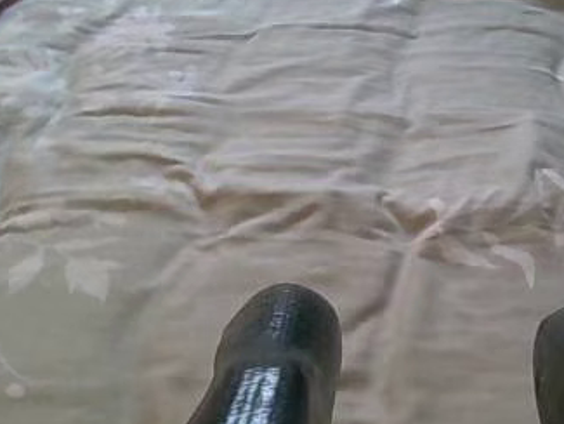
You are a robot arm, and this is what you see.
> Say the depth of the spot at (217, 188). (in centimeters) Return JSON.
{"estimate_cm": 50.1}
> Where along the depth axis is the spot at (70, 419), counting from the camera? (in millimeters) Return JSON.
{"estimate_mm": 372}
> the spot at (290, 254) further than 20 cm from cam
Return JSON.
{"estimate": true}
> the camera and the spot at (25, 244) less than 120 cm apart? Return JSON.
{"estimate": true}
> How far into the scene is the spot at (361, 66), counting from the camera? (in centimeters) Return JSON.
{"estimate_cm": 60.2}
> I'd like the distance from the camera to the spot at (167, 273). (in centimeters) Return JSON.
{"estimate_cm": 44.4}
